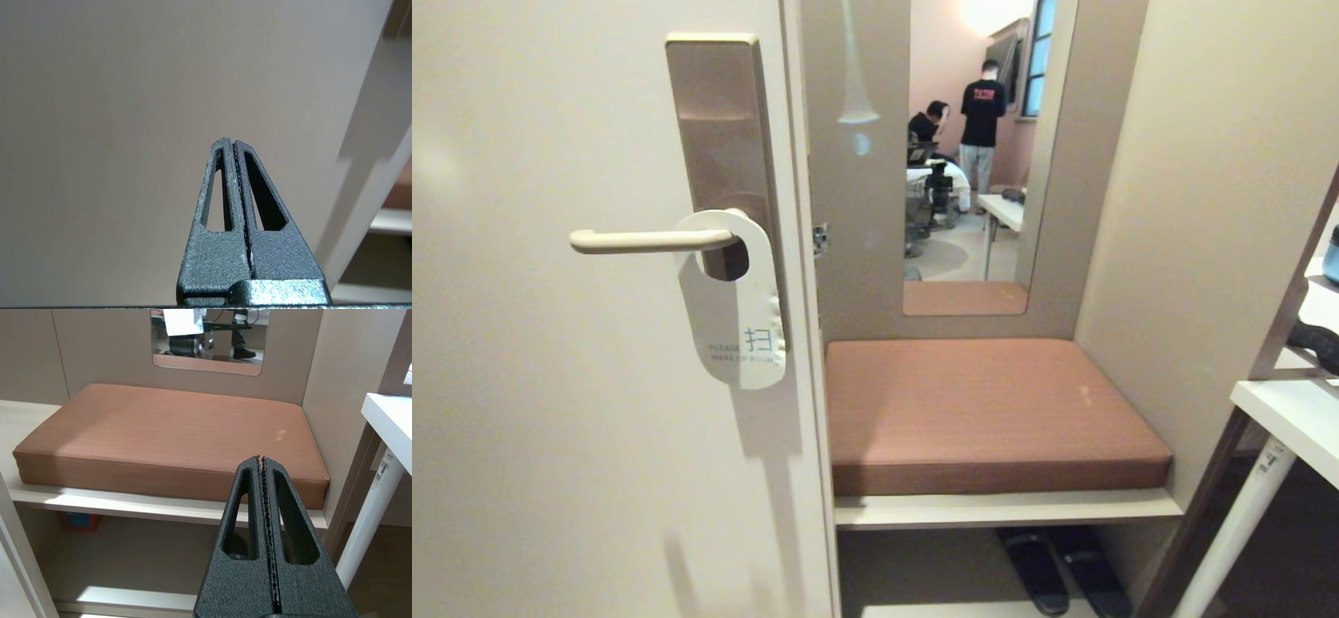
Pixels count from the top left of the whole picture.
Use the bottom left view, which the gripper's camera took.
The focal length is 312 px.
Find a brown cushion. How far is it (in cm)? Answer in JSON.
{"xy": [171, 438], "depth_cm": 73.2}
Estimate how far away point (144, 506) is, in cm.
66.3
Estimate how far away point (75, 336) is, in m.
0.923
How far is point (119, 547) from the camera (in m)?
1.010
